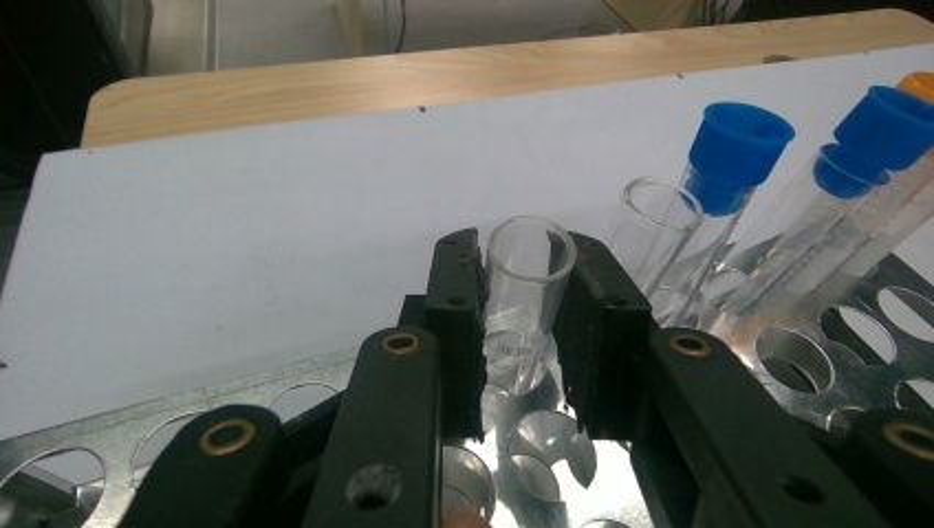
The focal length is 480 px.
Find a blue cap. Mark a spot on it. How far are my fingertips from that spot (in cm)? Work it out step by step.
Where the fingertips would meet: at (507, 295), depth ≈ 11.4 cm
Blue cap: at (743, 135), depth ≈ 7.8 cm
Ahead = object depth - fingertip depth = 7.8 - 11.4 = -3.6 cm
Right of the fingertips ≈ 3.6 cm
Down from the fingertips ≈ -2.9 cm
Distance = √(ahead² + right² + down²) = √((-3.6)² + 3.6² + (-2.9)²) = 5.9 cm
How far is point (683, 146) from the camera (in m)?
0.302
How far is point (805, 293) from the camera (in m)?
0.132
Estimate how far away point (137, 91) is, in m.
0.322
